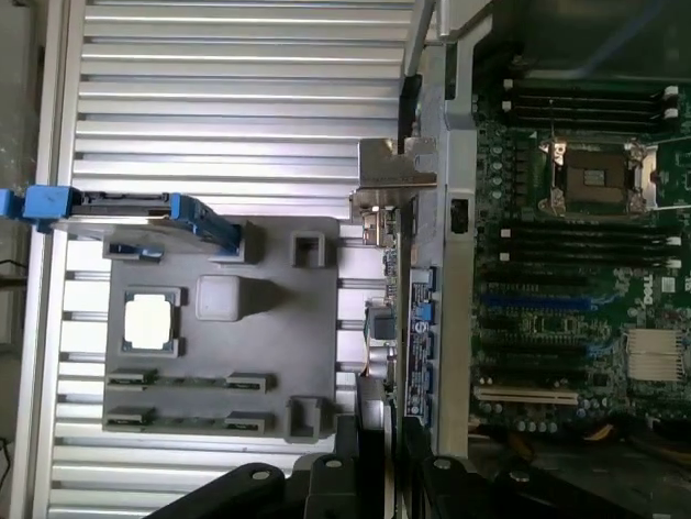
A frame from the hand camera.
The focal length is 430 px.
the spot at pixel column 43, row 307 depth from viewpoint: 42.3 centimetres
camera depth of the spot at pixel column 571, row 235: 38.9 centimetres
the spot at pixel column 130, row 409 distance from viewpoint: 39.4 centimetres
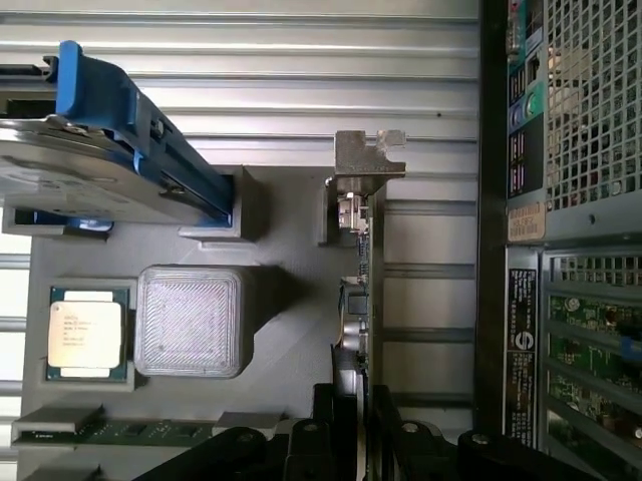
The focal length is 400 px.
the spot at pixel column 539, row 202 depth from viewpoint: 18.9 centimetres
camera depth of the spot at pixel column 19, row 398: 24.4 centimetres
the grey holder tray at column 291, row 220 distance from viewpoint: 24.4 centimetres
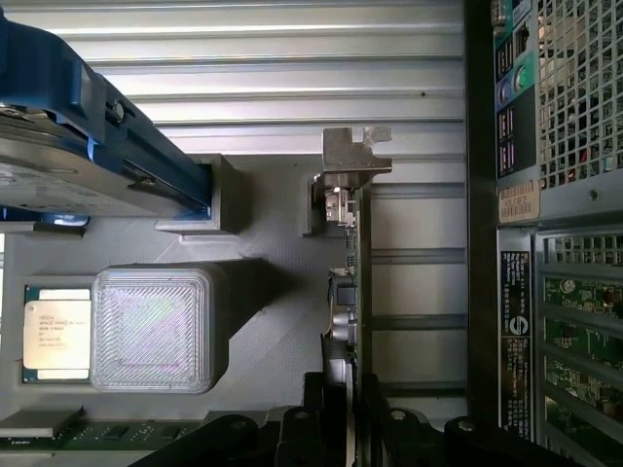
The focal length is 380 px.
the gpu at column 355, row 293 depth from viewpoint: 13.8 centimetres
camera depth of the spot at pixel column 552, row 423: 20.1 centimetres
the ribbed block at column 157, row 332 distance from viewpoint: 8.3 centimetres
